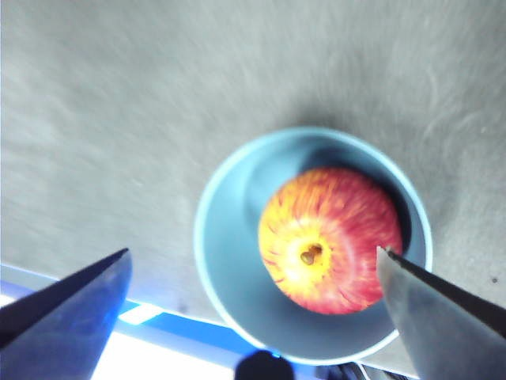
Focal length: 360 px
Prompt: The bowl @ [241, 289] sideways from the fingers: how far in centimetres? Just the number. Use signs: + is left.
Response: 1.1

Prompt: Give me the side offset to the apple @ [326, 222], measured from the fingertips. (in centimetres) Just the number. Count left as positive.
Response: -3.1

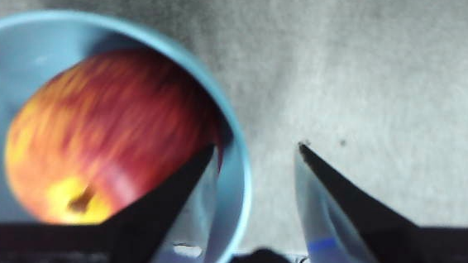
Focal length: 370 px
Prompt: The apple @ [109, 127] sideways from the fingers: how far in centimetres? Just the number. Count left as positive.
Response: 4.5

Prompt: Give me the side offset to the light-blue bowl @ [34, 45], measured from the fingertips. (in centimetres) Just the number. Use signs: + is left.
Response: 8.8

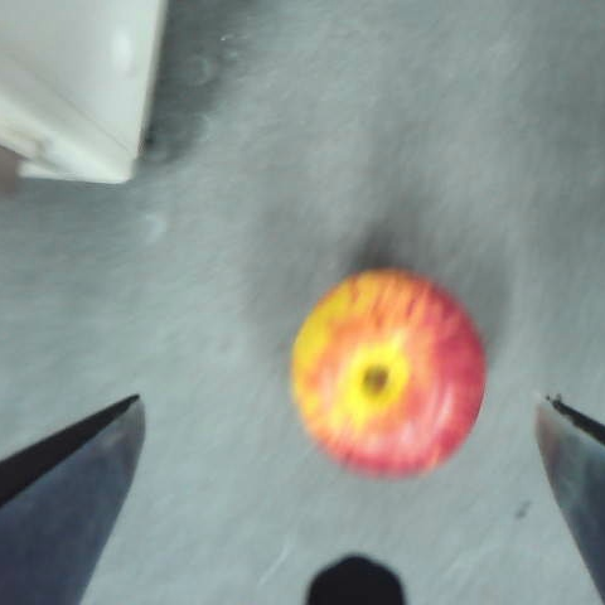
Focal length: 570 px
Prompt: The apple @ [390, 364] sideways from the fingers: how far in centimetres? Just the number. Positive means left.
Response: -1.5

